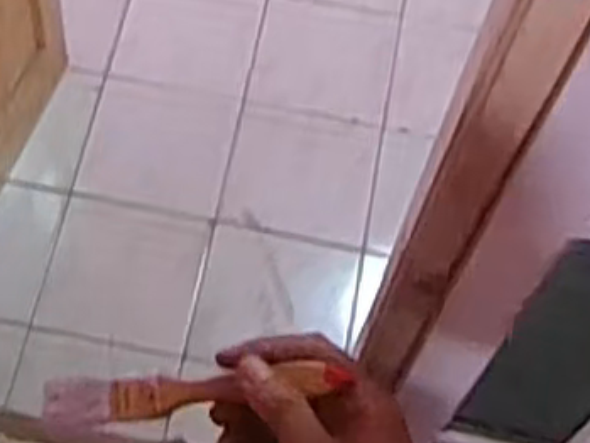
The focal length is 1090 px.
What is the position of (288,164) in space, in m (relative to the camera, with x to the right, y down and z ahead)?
(-0.016, -0.118, 2.285)

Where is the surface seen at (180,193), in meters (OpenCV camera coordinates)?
(-0.241, -0.058, 2.263)

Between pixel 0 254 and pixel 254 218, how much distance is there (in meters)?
0.526

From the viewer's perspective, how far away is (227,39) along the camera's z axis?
8.002 ft

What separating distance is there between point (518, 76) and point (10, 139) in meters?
1.690

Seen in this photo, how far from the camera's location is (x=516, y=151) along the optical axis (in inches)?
29.41

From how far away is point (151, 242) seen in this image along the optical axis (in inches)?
86.64

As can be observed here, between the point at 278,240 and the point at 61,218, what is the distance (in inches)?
17.94

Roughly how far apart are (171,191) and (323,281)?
0.381 metres

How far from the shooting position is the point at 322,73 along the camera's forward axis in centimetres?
238.6

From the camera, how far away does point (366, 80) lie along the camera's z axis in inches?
93.55

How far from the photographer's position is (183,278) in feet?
7.046

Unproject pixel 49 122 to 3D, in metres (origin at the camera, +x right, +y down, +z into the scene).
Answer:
(-0.529, -0.214, 2.319)

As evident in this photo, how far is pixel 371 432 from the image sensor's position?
49.7cm

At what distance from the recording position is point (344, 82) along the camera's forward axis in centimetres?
237.4

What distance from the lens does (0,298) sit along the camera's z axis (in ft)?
7.021
